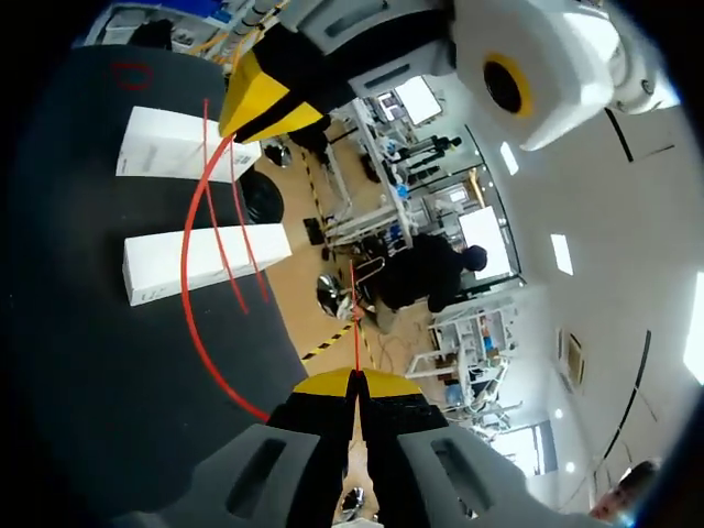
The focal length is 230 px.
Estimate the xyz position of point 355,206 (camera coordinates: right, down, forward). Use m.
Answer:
(-0.025, -0.797, 2.865)

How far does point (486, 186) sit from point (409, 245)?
4503 mm

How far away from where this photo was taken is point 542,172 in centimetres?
225.7

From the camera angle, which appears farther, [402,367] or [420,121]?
[402,367]

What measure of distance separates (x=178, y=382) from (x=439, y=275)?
144.2cm

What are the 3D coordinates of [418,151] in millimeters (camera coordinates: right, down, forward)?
(1008, -1960, 3411)

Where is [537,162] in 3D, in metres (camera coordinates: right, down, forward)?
(2.555, -1.524, 2.298)

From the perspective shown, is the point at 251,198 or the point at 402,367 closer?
the point at 251,198

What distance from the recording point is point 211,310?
0.34 meters

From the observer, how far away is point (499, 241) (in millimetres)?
1737

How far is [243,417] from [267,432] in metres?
0.39

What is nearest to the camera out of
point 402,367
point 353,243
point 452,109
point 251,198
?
point 251,198

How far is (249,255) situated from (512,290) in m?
4.59

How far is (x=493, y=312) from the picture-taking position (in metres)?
3.73

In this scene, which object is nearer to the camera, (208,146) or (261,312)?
(208,146)

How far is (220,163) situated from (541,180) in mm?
3755

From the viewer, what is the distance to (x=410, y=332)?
326.5 centimetres

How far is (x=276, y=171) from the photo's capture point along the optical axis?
174.0 centimetres

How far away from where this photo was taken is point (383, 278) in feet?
4.93

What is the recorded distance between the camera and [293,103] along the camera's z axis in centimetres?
8.9

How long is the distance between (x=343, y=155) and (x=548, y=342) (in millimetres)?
5040

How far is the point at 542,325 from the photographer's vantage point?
334.6cm

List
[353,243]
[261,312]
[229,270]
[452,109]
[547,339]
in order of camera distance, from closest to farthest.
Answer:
[229,270], [261,312], [353,243], [547,339], [452,109]
